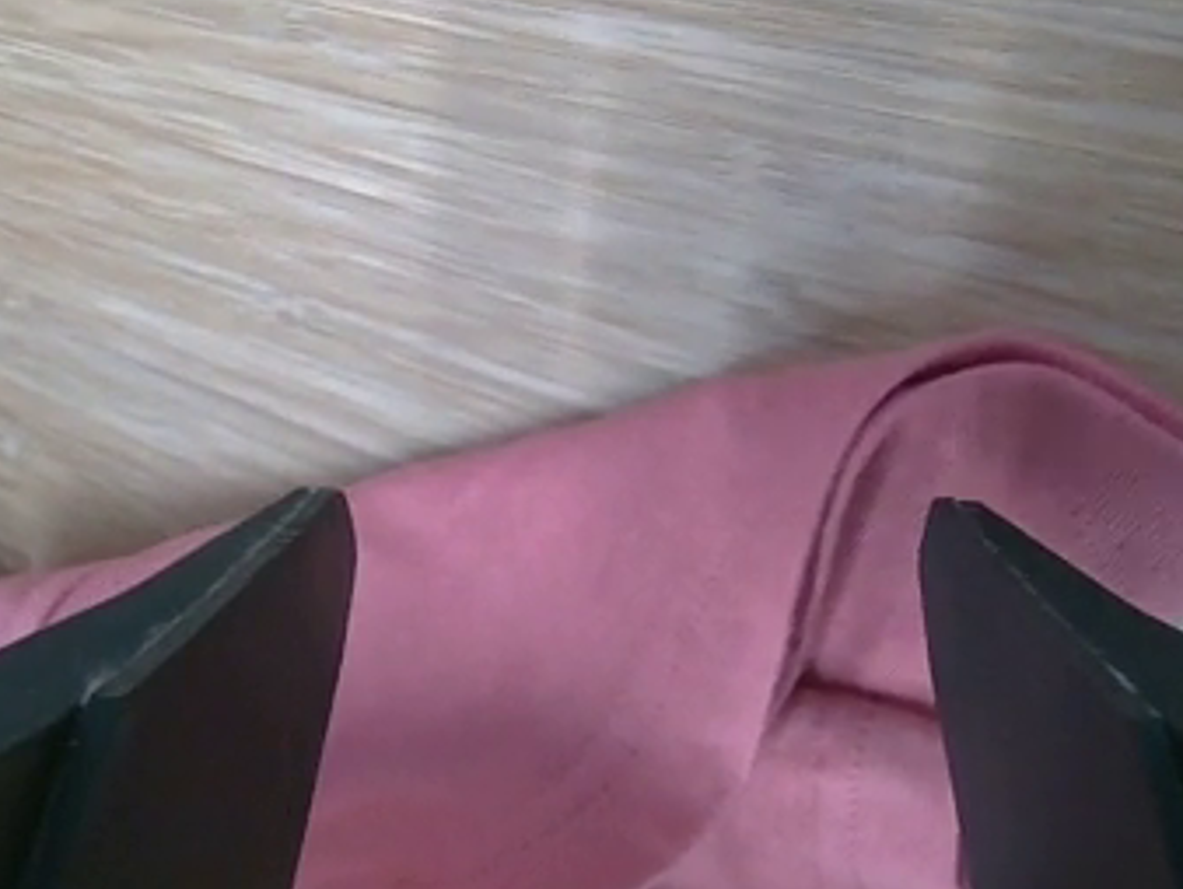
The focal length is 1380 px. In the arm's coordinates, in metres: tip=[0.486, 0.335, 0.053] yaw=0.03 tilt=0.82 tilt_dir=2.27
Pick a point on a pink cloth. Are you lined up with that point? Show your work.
Pink cloth: at (666, 551)
Spot straight below the gripper: (744, 457)
Gap right in the picture ≈ -0.010 m
Gap up in the picture ≈ -0.016 m
Picture right, in the arm's axes = (cos(yaw), sin(yaw)) = (cos(0.03), sin(0.03)) = (1.000, 0.030)
Picture up, in the arm's axes = (-sin(yaw), cos(yaw)) = (-0.030, 1.000)
Move = gap right × picture right + gap up × picture up = -0.010 × (1.000, 0.030) + (-0.016) × (-0.030, 1.000) = (-0.010, -0.016) m
New position = tip + move = (0.486, 0.335) + (-0.010, -0.016) = (0.476, 0.319) m
Distance to move = √((-0.010)² + (-0.016)²) = 0.019 m
Lined up (within 0.02 m)? 0.019 < 0.02, so yes
